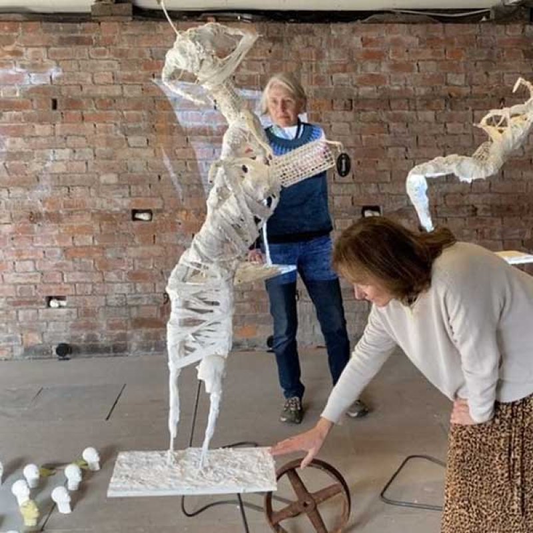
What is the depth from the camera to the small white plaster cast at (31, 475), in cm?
219.5
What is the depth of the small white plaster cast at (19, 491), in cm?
202.3
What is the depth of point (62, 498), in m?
2.05
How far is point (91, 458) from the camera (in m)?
2.34
